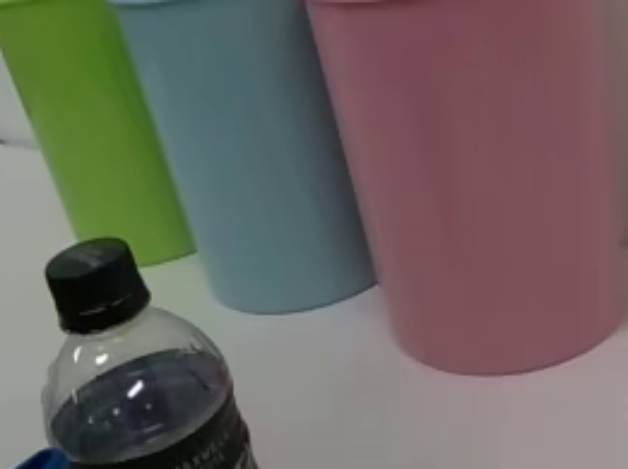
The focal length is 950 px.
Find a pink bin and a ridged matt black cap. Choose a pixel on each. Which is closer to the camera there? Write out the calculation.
Pink bin: at (472, 109), depth ≈ 45.7 cm
Ridged matt black cap: at (87, 285), depth ≈ 31.6 cm
Compare the depths: 31.6 < 45.7
Answer: ridged matt black cap
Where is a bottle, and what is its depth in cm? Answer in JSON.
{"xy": [155, 441], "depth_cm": 32.5}
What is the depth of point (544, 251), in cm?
49.5
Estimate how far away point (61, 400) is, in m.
0.33
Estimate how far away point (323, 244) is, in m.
0.61
